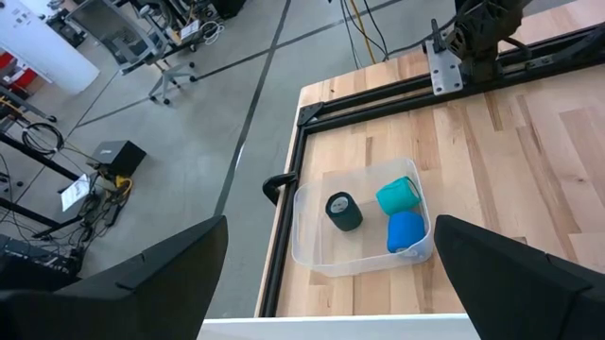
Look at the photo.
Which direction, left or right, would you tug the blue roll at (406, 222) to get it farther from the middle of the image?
right

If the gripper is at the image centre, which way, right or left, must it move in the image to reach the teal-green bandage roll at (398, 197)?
right

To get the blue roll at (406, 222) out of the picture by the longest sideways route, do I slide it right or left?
left

